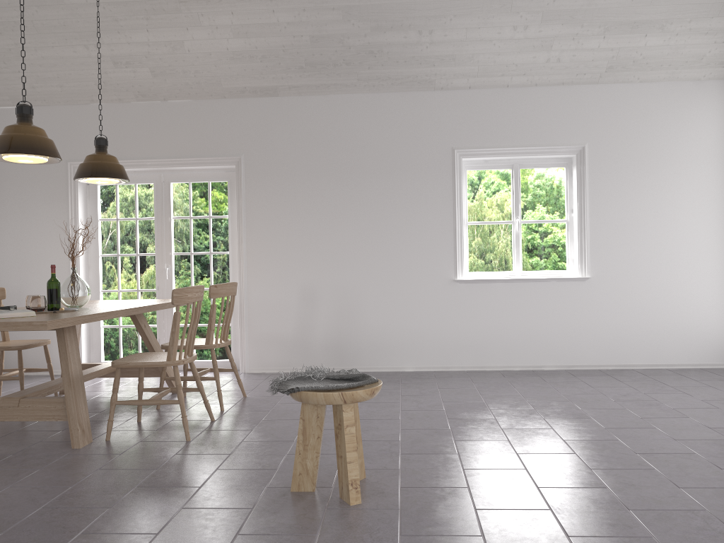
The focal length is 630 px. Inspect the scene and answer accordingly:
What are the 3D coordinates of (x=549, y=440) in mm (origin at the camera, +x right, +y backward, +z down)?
(1050, -3520, 947)

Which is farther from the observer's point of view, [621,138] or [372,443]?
[621,138]

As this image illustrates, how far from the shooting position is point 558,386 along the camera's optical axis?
5.05 meters

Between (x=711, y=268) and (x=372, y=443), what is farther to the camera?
(x=711, y=268)

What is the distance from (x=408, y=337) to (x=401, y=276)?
58 centimetres

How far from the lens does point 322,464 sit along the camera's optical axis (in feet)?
10.4

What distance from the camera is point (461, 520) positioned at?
7.98ft

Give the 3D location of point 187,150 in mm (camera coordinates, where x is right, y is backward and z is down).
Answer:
(-1682, -6051, -1163)

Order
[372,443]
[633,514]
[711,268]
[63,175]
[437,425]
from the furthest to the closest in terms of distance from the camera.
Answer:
[63,175] → [711,268] → [437,425] → [372,443] → [633,514]

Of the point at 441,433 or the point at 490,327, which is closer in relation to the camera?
the point at 441,433

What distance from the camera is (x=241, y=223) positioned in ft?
19.8

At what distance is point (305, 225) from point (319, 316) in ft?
2.89

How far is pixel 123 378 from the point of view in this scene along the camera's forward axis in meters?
5.85

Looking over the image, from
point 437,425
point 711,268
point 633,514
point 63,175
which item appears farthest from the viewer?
point 63,175

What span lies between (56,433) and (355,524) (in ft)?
7.87

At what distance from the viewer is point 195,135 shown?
6045 mm

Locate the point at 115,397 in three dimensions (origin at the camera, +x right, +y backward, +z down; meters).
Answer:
(-1.46, -3.72, 0.75)

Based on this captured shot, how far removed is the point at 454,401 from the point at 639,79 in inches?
138

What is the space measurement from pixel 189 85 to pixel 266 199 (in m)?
1.28

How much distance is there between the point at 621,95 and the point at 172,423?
4795 millimetres

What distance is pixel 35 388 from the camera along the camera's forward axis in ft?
13.1

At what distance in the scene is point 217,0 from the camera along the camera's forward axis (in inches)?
204

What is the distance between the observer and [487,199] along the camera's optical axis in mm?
6082
